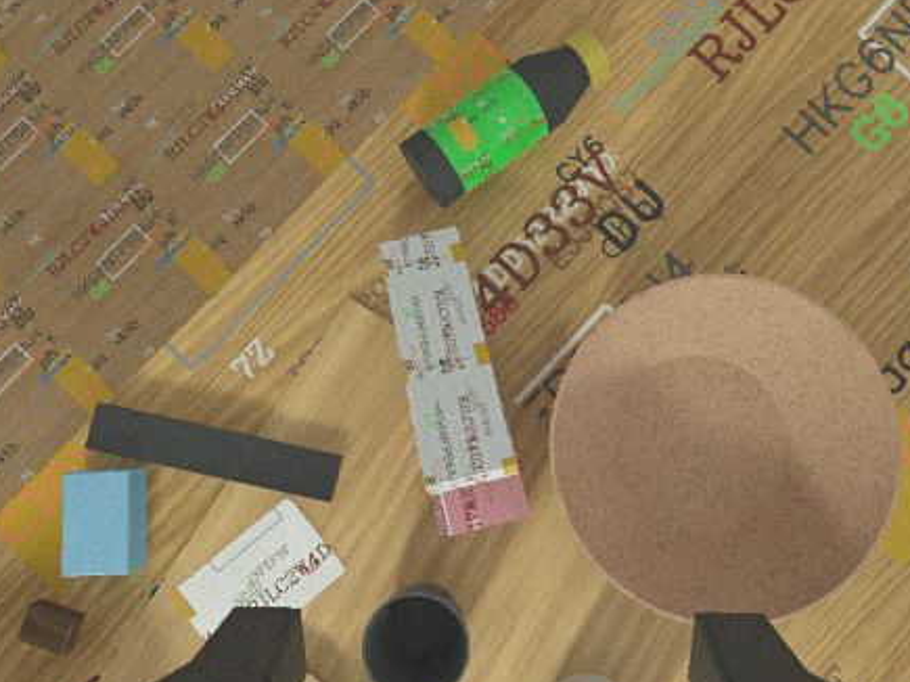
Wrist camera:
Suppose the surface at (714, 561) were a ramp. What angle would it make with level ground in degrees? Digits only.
45
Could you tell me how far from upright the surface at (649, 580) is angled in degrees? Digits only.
35
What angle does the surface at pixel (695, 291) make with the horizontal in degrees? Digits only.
61
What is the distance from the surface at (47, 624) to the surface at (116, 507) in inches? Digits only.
3.0
